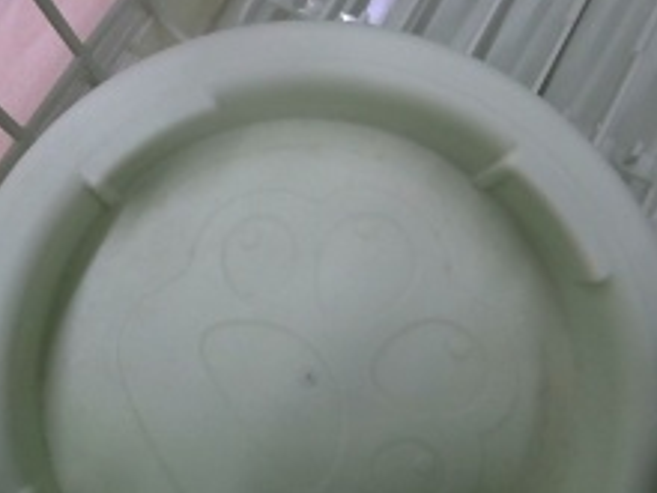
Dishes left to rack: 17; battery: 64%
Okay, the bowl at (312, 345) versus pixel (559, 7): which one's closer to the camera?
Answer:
Pretty sure it's the bowl at (312, 345).
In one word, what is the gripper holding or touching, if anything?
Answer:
Nothing
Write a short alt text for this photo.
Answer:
A blurry close-up of a round, pale plastic object with a paw-print outline on its flat surface, resting near a wire rack.
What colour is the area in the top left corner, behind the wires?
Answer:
Pale pink
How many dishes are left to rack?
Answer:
There are 17 dishes left to rack.
